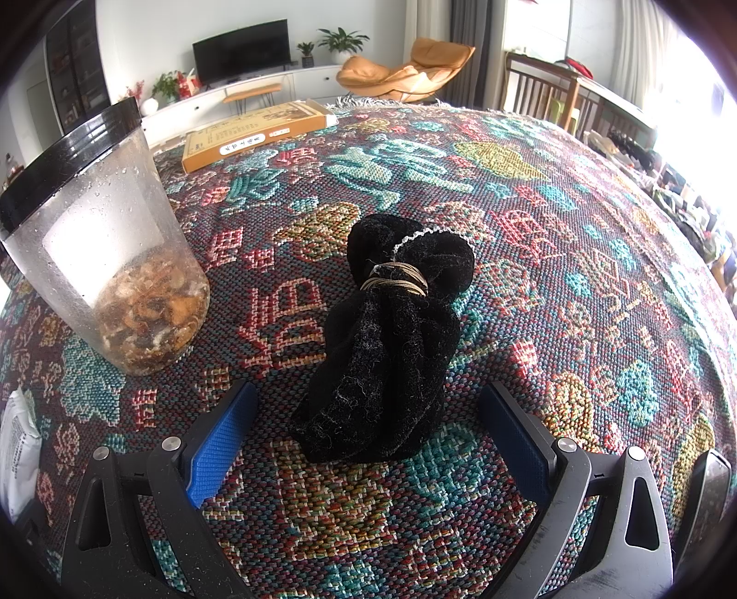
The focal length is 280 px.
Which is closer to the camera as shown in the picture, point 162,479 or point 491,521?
point 162,479

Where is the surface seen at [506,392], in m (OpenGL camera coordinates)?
(0.052, -0.032, -0.092)

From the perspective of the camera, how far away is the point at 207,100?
1.72m

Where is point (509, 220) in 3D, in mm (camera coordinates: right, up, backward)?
(106, 62, -182)

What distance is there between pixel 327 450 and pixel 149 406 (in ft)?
0.32

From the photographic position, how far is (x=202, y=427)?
2.88 inches

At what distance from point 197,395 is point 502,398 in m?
0.13

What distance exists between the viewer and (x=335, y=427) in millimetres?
72

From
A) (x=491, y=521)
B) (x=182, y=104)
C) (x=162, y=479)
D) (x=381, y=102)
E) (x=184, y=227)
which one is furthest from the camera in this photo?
(x=182, y=104)

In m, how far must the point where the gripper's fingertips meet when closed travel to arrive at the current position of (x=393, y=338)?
0.05

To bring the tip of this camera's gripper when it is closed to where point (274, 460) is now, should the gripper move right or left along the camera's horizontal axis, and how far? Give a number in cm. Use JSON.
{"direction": "left", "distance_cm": 3.6}

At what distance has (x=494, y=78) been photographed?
1.49 meters

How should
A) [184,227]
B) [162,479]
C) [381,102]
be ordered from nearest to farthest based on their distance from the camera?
1. [162,479]
2. [184,227]
3. [381,102]

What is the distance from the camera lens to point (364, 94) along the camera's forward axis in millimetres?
1336

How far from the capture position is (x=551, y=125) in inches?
15.40

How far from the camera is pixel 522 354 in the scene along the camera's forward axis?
11.7 cm

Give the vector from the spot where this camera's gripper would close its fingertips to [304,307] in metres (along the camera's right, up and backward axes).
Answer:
(-0.030, 0.035, -0.009)

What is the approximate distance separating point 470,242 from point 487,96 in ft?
7.78

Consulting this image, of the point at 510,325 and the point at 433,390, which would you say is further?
the point at 510,325

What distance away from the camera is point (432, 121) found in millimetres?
323

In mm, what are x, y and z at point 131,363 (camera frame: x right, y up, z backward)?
(-119, -30, -107)

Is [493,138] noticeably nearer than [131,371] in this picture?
No

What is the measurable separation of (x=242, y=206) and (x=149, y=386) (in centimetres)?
14.7

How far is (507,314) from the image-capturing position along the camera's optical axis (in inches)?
5.21

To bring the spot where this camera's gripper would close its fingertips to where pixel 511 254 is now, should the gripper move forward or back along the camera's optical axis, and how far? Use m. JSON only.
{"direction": "forward", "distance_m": 0.031}

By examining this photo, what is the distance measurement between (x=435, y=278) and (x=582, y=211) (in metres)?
0.21

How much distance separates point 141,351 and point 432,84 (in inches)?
74.84
